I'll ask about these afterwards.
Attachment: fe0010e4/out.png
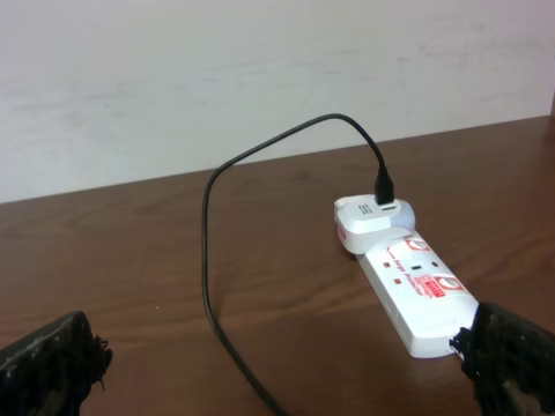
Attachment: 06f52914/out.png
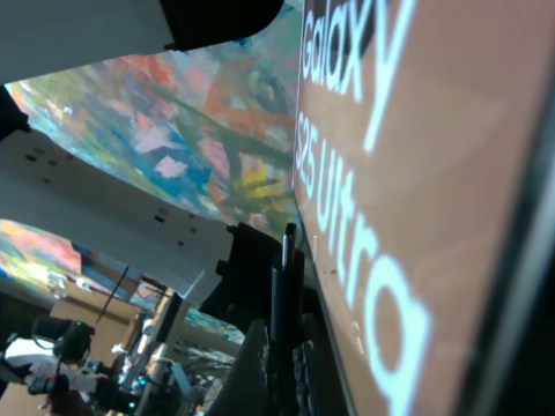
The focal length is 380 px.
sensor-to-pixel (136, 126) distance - 116.2 centimeters
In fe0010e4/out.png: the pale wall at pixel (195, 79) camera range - 54.5 centimeters
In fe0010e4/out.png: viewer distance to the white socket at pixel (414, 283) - 30.7 centimeters
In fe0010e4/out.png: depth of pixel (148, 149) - 58.5 centimeters
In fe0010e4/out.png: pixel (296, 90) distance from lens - 57.2 centimeters
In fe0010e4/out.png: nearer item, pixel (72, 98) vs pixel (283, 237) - Pixel (283, 237)
